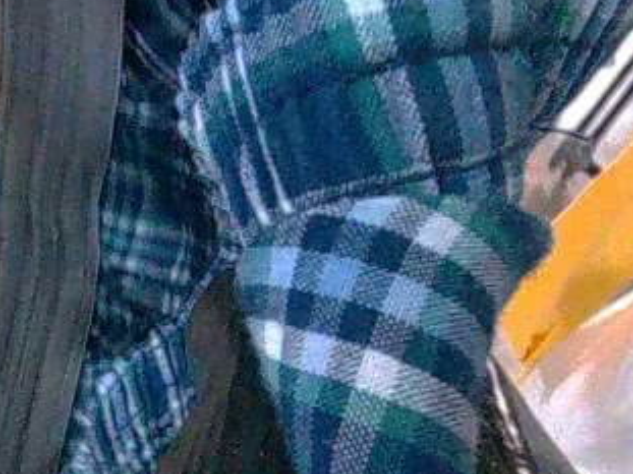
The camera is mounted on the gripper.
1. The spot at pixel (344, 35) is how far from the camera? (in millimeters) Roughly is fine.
72
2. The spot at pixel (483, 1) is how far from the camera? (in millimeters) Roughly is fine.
72
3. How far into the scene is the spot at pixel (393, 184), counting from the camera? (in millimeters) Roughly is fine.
70
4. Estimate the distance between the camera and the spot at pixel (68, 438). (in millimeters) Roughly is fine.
147
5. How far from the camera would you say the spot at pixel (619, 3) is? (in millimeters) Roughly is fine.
85
